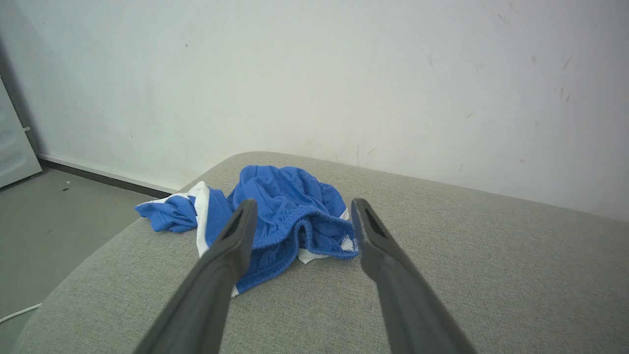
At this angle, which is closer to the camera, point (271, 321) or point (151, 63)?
point (271, 321)

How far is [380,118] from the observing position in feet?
2.03

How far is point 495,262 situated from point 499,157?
1.324ft

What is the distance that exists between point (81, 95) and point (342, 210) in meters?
1.17

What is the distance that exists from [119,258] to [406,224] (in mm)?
369

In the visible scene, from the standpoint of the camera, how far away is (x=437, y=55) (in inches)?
20.32

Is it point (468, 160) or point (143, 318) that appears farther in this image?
point (468, 160)

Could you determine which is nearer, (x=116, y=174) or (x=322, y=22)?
(x=322, y=22)

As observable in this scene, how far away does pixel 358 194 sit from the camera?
39.9 centimetres

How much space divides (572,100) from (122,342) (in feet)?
2.71

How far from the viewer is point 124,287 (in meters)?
0.26

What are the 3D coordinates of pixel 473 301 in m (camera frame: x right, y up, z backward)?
(0.164, -0.131, -0.238)

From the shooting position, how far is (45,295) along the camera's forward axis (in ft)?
1.99

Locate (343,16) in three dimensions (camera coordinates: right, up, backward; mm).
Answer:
(72, 350, -535)

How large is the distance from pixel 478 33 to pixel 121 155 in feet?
4.23

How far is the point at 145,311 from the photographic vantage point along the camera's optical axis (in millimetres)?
233

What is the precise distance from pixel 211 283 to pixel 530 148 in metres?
0.72

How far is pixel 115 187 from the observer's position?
1.10 metres

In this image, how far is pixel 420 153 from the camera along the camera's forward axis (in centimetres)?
62.7

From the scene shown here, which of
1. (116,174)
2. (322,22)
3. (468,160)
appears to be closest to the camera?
(322,22)

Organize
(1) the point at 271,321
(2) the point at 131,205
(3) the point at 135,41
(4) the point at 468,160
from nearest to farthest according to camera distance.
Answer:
1. (1) the point at 271,321
2. (4) the point at 468,160
3. (3) the point at 135,41
4. (2) the point at 131,205

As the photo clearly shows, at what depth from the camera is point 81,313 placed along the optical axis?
23.6 cm

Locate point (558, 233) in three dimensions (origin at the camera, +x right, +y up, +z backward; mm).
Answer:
(366, -90, -339)
